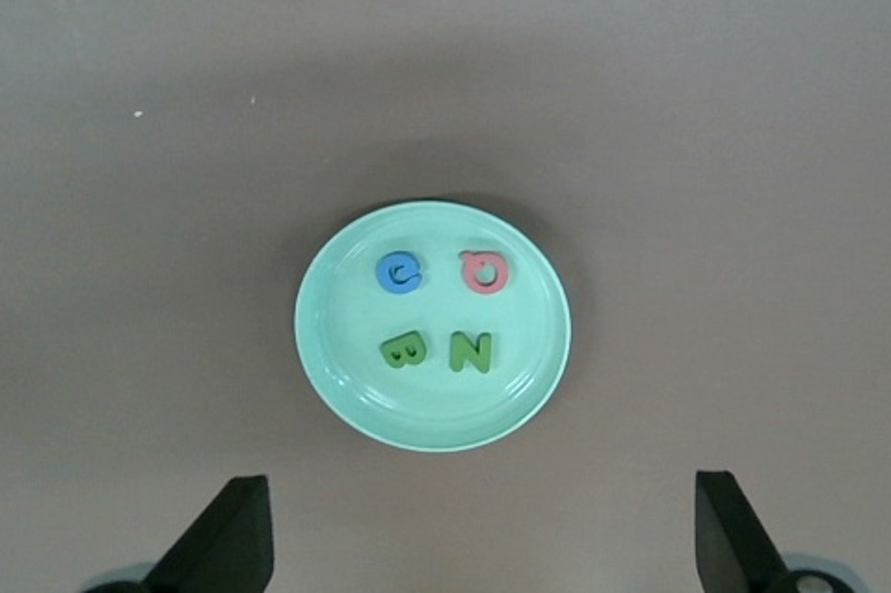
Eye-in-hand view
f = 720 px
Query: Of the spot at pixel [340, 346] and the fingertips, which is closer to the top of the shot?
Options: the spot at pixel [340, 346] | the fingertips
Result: the spot at pixel [340, 346]
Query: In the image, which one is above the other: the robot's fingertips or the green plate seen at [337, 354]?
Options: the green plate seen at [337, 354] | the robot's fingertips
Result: the green plate seen at [337, 354]
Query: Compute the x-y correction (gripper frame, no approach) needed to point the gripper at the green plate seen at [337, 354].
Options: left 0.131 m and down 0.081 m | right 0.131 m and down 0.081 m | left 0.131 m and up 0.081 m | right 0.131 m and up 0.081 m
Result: left 0.131 m and down 0.081 m
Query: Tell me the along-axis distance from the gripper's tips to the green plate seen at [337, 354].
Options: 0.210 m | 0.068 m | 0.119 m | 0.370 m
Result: 0.370 m
